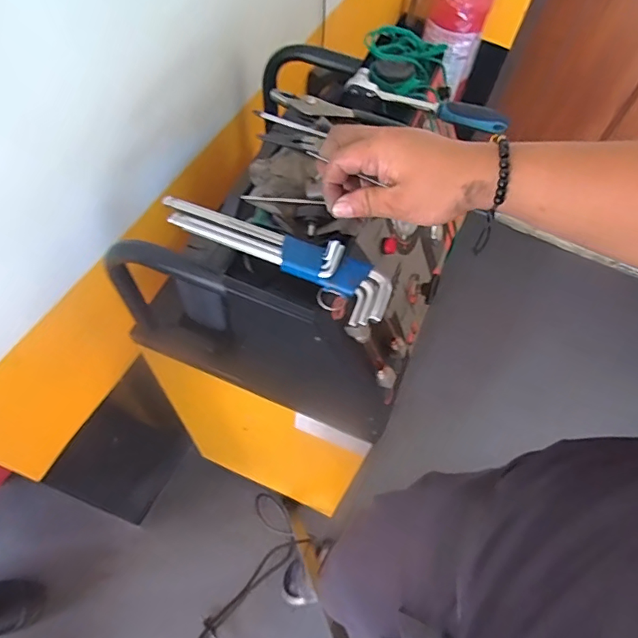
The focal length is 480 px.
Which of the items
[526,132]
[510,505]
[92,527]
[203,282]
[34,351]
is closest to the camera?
[510,505]

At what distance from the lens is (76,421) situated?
73.6 cm

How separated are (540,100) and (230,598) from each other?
1.593 meters

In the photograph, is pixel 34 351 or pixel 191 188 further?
pixel 191 188

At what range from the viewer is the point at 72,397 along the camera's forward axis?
0.715 m

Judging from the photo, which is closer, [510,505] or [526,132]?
[510,505]

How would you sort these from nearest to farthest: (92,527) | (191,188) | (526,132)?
(191,188) < (92,527) < (526,132)

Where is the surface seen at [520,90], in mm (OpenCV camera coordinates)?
(594, -672, 1411)

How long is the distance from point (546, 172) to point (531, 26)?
3.977ft

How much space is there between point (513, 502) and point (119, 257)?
1.454 feet

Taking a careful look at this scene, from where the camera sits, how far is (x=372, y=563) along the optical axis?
55.7cm

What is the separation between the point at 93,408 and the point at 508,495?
0.618 m

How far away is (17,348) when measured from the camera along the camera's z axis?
1.956ft

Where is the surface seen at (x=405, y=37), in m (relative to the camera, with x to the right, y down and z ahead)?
(0.110, -0.360, 0.612)

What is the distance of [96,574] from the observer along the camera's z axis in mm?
1164

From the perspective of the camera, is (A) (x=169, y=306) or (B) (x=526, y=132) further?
(B) (x=526, y=132)

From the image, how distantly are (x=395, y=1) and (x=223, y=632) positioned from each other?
1.659 meters

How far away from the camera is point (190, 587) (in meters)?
1.185

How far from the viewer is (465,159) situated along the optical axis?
1.138 feet

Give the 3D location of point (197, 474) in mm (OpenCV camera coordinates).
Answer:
(-318, 405, 1249)

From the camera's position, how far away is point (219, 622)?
1124mm

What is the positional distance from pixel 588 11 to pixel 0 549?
6.500ft

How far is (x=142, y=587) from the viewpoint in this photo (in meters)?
1.177
